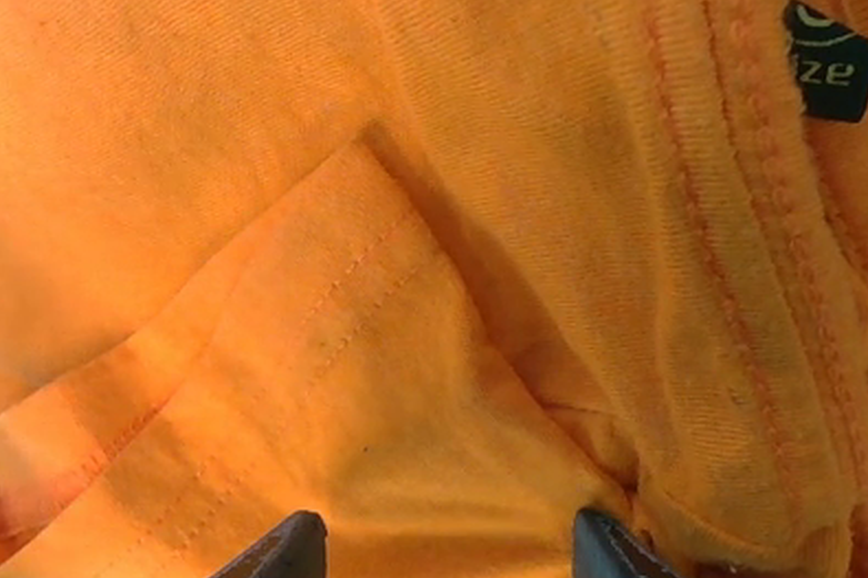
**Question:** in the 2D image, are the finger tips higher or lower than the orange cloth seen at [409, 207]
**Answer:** Lower.

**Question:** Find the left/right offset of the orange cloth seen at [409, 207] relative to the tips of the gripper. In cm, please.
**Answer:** 0.5 centimetres to the left.

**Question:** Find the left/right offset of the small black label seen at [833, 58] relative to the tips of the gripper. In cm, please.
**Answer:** 4.5 centimetres to the right.

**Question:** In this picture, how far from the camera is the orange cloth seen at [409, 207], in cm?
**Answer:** 12.4 centimetres.

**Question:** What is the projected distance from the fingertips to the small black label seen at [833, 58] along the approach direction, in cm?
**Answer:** 1.3 centimetres.

